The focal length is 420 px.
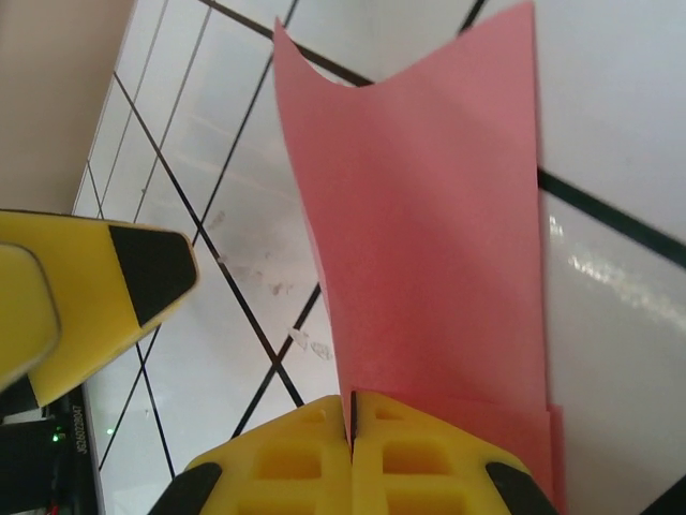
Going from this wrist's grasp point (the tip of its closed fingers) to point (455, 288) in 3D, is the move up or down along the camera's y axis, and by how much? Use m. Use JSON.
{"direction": "up", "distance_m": 0.028}

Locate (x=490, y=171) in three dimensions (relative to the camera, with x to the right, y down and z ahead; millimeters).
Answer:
(36, -22, 102)

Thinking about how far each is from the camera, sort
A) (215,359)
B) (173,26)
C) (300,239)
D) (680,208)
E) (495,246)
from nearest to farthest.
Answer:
1. (680,208)
2. (495,246)
3. (300,239)
4. (215,359)
5. (173,26)

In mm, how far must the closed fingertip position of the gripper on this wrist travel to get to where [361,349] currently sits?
18

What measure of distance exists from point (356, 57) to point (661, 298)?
0.120 meters

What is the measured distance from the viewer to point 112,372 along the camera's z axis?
0.301m

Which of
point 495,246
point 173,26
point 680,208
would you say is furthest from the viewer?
point 173,26

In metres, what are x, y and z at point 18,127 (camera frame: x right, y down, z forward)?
(-0.347, -0.144, 0.448)

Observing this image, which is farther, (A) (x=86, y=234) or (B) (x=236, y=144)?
(B) (x=236, y=144)

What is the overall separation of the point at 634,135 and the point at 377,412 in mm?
74

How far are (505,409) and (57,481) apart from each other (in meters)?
0.344

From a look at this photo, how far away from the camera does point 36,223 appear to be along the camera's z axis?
0.114 m

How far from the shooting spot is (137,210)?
0.307 metres

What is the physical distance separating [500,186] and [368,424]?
2.45 inches

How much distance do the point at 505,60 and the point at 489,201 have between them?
0.037 metres

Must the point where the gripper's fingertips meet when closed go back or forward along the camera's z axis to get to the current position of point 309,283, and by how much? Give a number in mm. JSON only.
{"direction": "forward", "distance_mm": 58}

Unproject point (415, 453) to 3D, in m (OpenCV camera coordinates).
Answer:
(0.012, 0.032, 0.070)

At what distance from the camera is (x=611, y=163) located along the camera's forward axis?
85 millimetres

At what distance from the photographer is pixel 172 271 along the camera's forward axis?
115 mm

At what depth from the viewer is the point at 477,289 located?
0.325ft

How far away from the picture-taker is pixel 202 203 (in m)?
0.226

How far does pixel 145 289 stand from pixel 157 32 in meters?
0.305

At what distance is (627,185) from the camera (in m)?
0.083

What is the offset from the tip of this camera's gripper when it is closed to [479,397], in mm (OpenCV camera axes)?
(28, -4, 1)

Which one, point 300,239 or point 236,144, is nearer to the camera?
point 300,239

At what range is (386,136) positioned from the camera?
0.122 metres
